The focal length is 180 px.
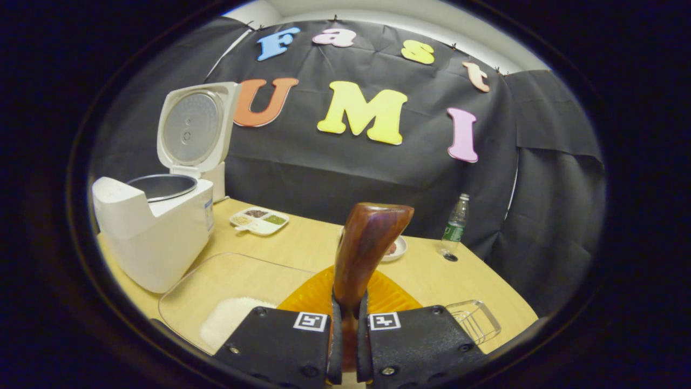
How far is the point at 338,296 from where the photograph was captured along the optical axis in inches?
3.33

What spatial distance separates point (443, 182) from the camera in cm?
68.3

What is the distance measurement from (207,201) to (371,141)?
0.613 metres

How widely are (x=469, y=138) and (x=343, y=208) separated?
712mm

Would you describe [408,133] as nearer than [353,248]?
No

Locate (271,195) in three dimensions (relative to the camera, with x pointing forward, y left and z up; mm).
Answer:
(660, 307, 9)

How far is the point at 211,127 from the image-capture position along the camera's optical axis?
0.253 metres

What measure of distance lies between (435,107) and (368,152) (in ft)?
1.427

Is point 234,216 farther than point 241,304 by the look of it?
Yes

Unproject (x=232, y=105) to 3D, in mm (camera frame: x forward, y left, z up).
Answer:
(251, 235, 215)

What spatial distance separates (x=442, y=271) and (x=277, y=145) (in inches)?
28.87

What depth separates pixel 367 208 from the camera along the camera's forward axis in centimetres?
7.5

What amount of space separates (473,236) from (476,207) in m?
0.186

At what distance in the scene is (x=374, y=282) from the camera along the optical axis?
4.26 inches

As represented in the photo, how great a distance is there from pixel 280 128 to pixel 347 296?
2.239 ft

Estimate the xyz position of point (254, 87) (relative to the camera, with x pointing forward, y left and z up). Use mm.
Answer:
(536, 410, 555)

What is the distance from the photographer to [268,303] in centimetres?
18.6

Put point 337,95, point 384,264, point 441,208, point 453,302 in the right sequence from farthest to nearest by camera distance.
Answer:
point 441,208 → point 337,95 → point 384,264 → point 453,302

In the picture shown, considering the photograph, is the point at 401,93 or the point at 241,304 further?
the point at 401,93

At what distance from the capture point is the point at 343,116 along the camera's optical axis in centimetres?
63.8

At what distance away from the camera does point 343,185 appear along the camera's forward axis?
0.684m

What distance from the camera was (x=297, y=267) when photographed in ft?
1.032

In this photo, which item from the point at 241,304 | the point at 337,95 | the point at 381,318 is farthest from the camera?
the point at 337,95
